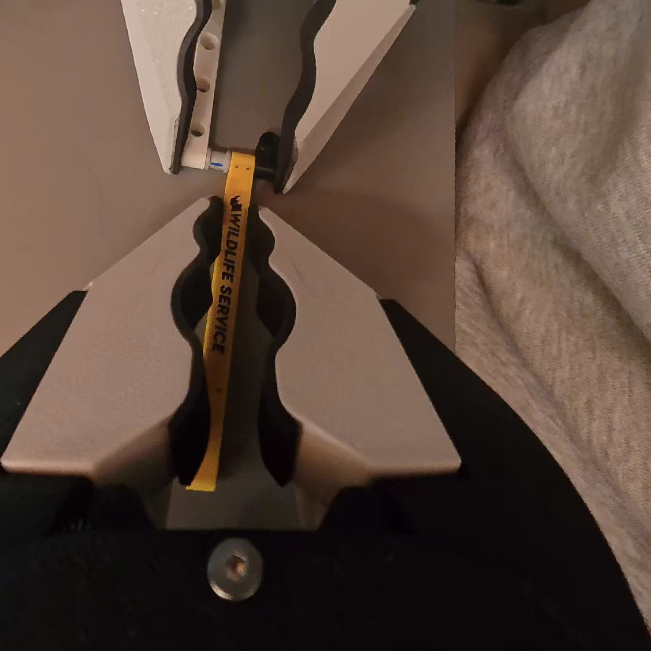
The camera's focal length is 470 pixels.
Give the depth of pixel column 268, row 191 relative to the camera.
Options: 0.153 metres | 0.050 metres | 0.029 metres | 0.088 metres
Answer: 0.153 metres
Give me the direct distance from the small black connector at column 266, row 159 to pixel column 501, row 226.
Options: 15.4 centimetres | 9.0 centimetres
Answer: 9.0 centimetres
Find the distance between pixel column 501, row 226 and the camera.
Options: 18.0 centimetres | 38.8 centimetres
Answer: 18.0 centimetres
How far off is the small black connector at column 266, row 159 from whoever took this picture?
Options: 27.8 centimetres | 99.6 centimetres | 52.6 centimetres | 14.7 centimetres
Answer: 14.7 centimetres
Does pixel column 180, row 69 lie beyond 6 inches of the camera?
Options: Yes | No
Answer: No
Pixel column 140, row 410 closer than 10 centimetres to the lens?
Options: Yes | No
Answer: Yes
